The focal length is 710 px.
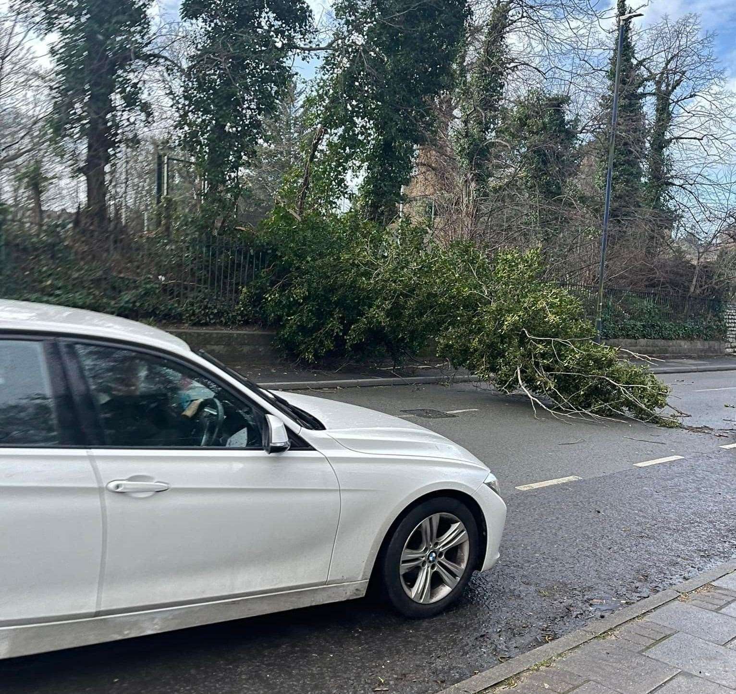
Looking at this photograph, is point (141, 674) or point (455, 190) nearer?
point (141, 674)

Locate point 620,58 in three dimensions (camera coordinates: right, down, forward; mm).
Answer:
(8320, -9481, 23219)

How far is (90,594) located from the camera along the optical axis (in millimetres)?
2936

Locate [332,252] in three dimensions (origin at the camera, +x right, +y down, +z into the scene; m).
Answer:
(-0.79, -2.10, 15.64)

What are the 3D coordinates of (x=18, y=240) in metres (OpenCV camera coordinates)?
(-6.66, -2.03, 13.43)

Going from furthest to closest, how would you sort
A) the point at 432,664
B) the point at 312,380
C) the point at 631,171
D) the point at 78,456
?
1. the point at 631,171
2. the point at 312,380
3. the point at 432,664
4. the point at 78,456

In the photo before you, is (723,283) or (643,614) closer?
(643,614)

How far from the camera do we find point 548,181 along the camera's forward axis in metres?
26.6

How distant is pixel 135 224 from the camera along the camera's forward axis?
15078 millimetres

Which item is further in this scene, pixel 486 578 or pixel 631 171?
pixel 631 171

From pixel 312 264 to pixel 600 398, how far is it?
6.71m

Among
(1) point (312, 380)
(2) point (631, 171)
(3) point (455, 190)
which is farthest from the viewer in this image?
(2) point (631, 171)

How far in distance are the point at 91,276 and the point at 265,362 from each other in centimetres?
401

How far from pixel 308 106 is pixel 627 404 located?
1141 centimetres

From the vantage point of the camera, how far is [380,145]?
1838cm

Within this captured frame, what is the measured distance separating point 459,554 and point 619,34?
70.9ft

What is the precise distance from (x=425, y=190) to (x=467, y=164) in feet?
10.2

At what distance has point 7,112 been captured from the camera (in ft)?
43.7

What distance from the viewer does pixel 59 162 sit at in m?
14.0

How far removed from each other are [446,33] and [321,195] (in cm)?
518

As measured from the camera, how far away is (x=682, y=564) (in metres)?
5.20

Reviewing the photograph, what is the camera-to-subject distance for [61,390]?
3016 millimetres

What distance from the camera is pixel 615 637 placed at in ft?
12.3
